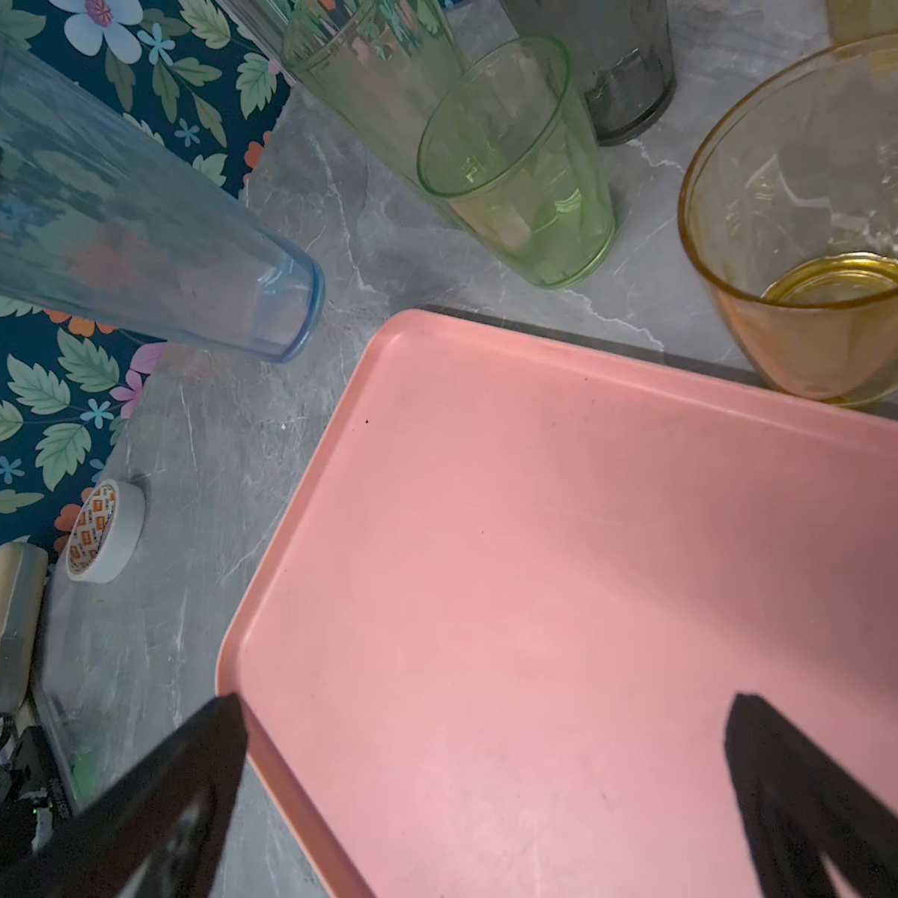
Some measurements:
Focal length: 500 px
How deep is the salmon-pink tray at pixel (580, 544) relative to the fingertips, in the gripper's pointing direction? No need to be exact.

13 centimetres or so.

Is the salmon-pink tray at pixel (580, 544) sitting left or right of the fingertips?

Right, no doubt.

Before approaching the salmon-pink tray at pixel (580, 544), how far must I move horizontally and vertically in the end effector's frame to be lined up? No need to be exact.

Move the gripper 5 centimetres right and 6 centimetres down.

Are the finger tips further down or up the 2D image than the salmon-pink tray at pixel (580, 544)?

The finger tips are further down in the 2D image.

